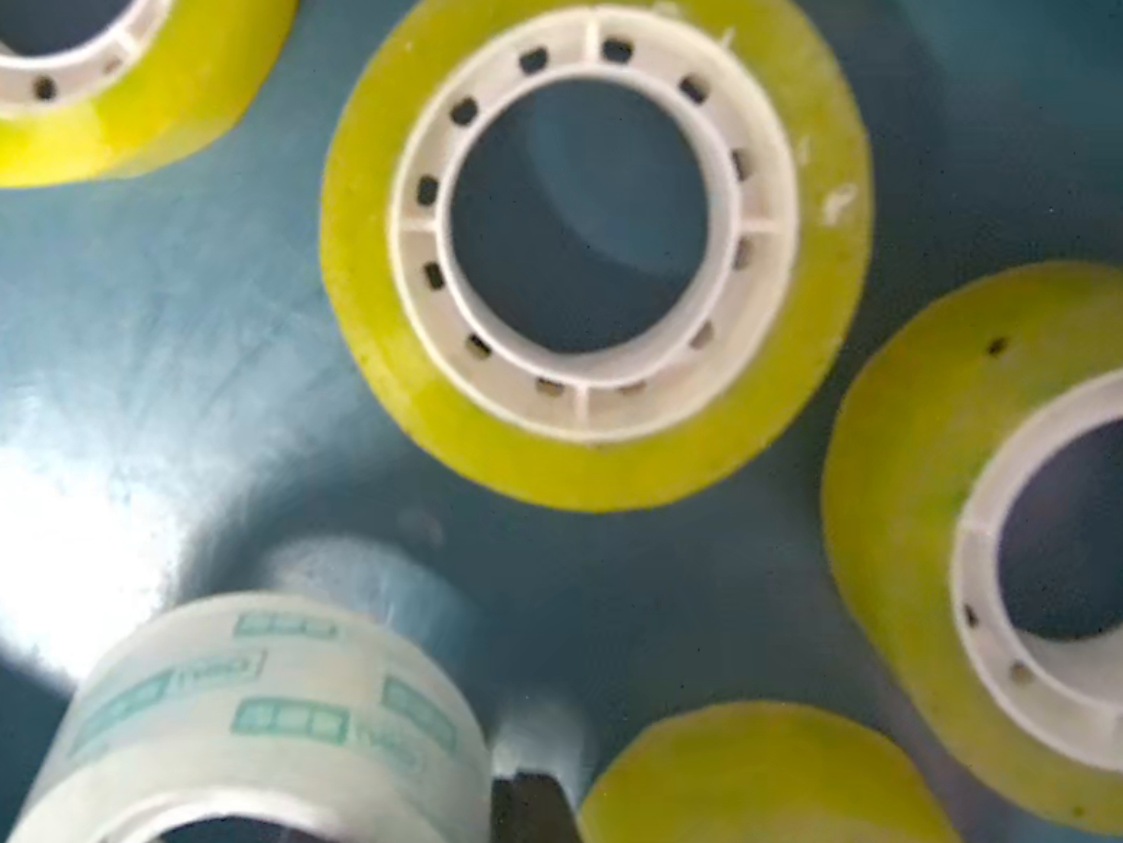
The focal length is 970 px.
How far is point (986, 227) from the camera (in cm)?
9.7
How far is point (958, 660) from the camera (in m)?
0.089
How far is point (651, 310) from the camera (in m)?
0.102
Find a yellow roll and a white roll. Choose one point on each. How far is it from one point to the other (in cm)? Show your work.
Yellow roll: pixel (593, 431), depth ≈ 8.9 cm
White roll: pixel (265, 709), depth ≈ 8.6 cm
Gap across the image ≈ 3.7 cm
Depth gap = 8.9 - 8.6 = 0.3 cm
Total distance = √(gap across the image² + depth gap²) = √(3.7² + 0.3²) = 3.7 cm
